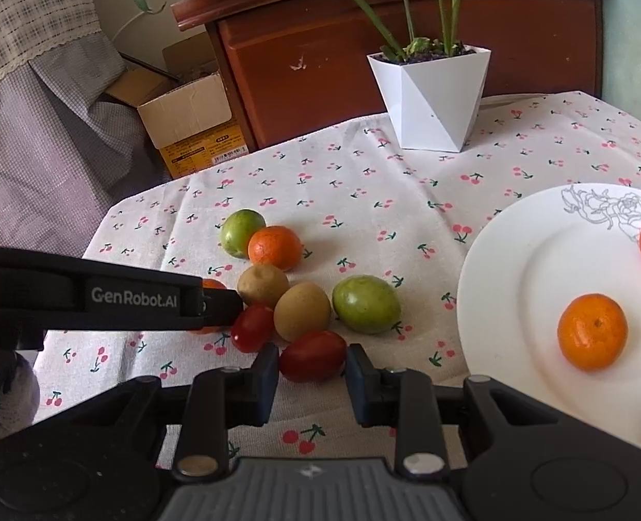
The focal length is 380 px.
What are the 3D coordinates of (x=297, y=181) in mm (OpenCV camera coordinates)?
(-19, -66, 321)

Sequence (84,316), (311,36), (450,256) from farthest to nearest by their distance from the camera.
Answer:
(311,36), (450,256), (84,316)

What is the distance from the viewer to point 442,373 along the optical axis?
15.9 cm

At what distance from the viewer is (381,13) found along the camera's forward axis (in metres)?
0.303

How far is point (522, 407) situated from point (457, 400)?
1.8 centimetres

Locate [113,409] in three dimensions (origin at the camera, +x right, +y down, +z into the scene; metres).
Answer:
(-0.046, 0.034, 0.073)

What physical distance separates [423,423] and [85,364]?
216 millimetres

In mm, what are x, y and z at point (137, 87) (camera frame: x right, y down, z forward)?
(-286, -273, 512)

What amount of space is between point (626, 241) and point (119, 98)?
57.7cm

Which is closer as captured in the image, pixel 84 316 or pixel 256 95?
pixel 84 316

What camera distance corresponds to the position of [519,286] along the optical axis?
17.3cm

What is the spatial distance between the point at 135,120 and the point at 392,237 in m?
0.418

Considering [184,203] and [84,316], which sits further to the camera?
[184,203]

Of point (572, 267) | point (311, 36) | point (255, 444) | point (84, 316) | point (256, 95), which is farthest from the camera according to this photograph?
point (256, 95)

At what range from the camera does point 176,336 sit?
21.0cm

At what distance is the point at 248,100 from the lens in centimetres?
35.1

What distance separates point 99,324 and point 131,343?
0.458 feet

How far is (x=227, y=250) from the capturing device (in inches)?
9.64

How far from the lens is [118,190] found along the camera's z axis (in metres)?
0.479

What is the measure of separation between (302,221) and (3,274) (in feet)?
0.709

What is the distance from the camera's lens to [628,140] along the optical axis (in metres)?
0.260

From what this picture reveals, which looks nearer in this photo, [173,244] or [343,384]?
[343,384]

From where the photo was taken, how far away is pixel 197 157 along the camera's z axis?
1.700 ft
